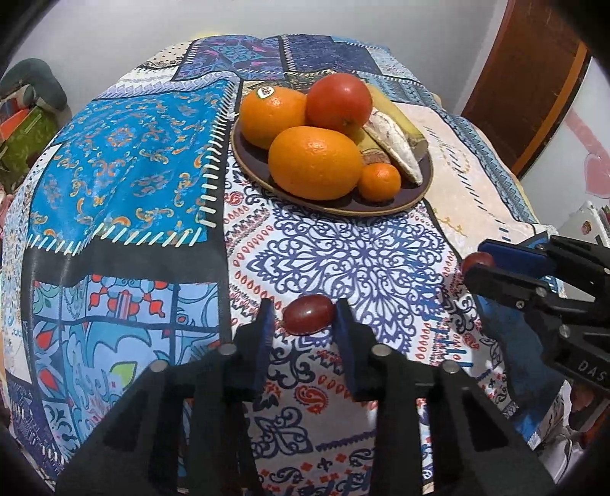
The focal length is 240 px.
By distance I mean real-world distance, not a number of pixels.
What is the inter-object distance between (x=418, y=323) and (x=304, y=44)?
23.67 inches

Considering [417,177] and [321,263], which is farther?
[417,177]

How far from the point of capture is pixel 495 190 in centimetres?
23.5

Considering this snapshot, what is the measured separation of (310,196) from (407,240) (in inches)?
3.04

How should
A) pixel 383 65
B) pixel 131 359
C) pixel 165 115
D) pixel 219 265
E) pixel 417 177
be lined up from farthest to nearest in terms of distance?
pixel 383 65
pixel 165 115
pixel 417 177
pixel 219 265
pixel 131 359

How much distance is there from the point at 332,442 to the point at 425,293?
0.107 metres

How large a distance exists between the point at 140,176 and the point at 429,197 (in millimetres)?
251

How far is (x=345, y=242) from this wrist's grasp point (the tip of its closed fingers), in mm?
51

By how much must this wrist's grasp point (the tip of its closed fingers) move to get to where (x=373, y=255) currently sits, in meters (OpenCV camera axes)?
(0.045, -0.028, 0.021)

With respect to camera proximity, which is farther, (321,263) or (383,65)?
(383,65)

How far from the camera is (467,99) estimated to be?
1426 millimetres

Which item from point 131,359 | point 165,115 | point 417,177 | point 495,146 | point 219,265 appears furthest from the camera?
point 495,146

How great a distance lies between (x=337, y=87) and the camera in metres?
0.133

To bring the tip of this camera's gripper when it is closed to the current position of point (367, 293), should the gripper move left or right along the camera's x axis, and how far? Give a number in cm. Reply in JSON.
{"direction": "right", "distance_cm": 3.7}

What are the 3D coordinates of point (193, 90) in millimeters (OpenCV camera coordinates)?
(-159, -219, 251)

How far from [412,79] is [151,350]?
24.39 inches

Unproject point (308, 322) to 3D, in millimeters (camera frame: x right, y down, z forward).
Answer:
(1, 38, 111)

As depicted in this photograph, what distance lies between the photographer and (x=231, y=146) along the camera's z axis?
18.3 cm

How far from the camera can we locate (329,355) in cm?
11.0

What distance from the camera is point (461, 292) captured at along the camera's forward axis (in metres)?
0.139

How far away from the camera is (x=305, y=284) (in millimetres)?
135

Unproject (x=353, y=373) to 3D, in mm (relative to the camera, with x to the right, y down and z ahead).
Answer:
(16, 44, 71)

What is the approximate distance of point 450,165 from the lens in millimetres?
238

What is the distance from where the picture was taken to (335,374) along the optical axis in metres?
0.104

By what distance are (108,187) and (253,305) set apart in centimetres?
16.9

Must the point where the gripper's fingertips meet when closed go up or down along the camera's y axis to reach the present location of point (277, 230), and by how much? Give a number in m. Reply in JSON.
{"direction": "up", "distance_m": 0.045}
